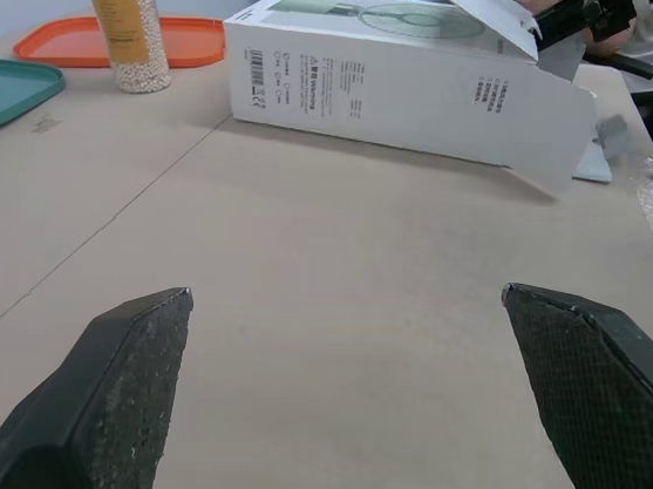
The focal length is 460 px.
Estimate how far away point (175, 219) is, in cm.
30.7
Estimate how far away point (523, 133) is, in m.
0.354
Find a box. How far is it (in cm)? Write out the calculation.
Position in the image: (374, 86)
Edges: (225, 21), (594, 108)
Size in the image = √((594 − 225)² + (108 − 21)²) = 379 px
Real size ≈ 28.5 cm
Depth = focal length × real size / size in the image = 460 × 28.5 / 379 = 34.6 cm
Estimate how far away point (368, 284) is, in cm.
26.6
